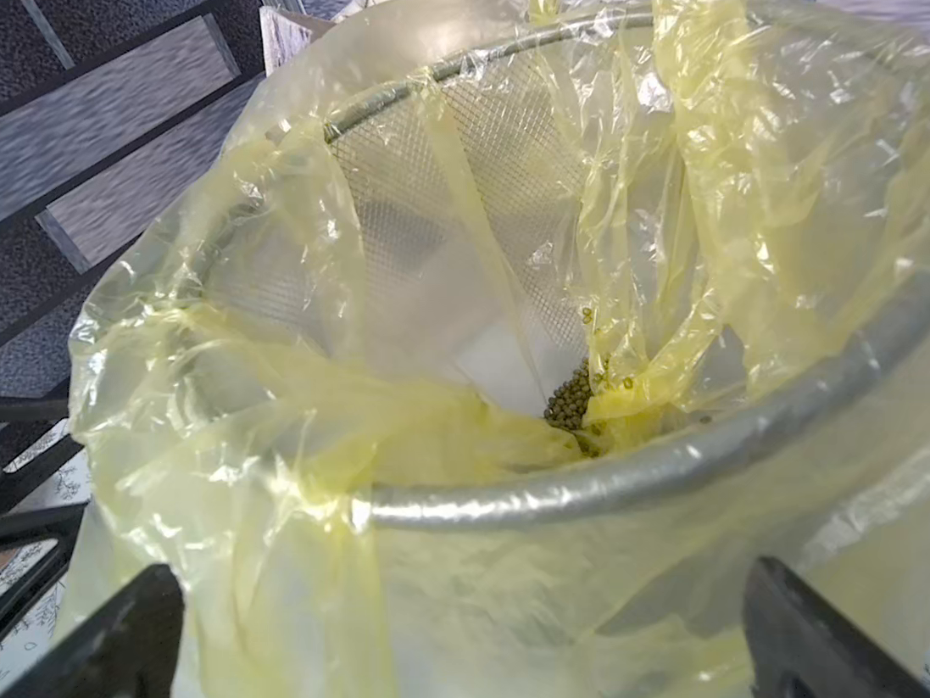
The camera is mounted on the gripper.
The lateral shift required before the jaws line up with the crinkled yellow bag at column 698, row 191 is 10 centimeters to the right.
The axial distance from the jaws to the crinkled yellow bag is 17 centimeters.
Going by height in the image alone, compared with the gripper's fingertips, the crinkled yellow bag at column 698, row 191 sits higher.
